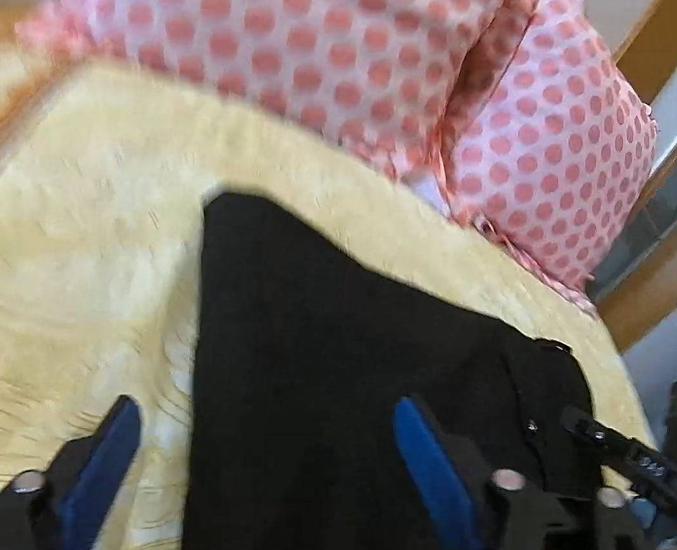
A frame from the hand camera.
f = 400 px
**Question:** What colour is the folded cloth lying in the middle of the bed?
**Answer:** Black

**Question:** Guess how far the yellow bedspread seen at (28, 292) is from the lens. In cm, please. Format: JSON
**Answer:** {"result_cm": 13.3}

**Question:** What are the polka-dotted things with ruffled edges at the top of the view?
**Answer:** Pillows

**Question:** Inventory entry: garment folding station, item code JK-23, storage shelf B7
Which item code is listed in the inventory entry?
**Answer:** JK-23

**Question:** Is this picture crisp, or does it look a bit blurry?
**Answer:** A bit blurry

